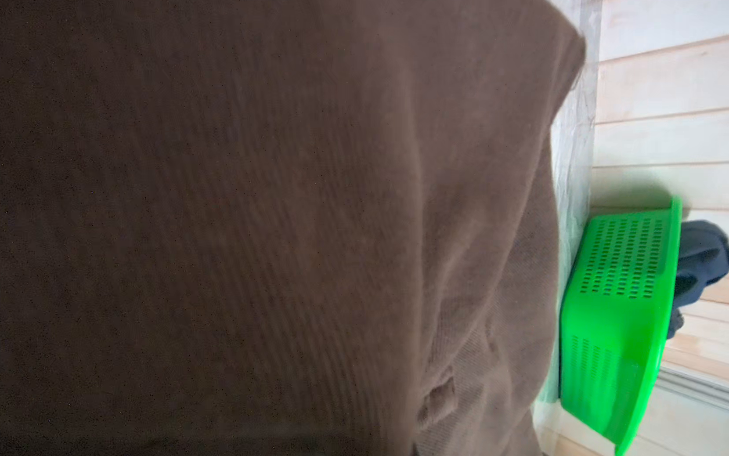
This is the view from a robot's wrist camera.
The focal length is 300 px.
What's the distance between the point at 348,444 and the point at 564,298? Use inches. About 16.3 in.
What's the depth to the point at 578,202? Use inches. About 14.8 in.
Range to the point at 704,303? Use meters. About 0.496 m.
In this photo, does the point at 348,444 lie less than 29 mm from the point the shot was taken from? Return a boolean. False
